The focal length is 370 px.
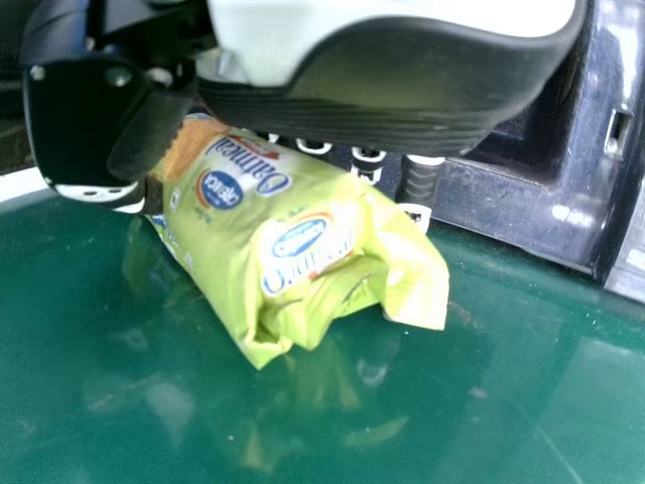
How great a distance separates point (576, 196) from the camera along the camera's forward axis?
0.19 meters

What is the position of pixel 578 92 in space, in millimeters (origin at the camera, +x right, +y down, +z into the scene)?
(141, -74, 178)

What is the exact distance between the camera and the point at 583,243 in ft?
0.64

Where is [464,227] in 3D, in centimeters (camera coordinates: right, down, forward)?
(8.2, 0.6, 23.1)

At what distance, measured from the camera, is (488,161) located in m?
0.22

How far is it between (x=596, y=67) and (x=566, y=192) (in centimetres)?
7.7

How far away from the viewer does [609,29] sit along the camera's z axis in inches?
6.20

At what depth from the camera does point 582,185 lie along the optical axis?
0.618 feet

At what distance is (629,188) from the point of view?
164 mm

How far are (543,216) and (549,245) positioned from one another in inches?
0.75

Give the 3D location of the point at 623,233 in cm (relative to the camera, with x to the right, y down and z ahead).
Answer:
(15.4, 0.8, 16.0)

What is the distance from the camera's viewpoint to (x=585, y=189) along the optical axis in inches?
7.40

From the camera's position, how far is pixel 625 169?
170mm

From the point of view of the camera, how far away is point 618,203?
0.571ft
